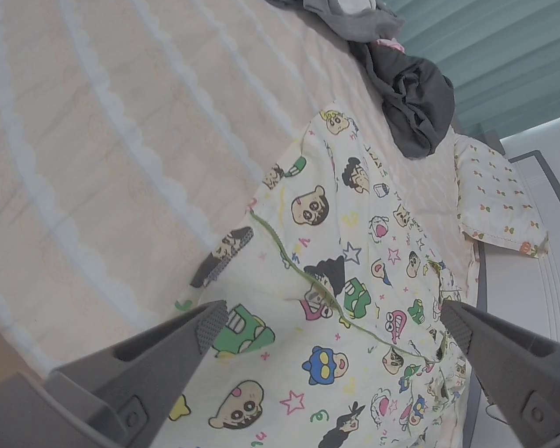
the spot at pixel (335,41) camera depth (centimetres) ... 38.8
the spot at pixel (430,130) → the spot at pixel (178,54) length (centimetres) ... 45.3
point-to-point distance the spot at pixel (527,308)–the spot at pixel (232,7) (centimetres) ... 108.2
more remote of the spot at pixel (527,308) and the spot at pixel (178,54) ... spot at pixel (527,308)
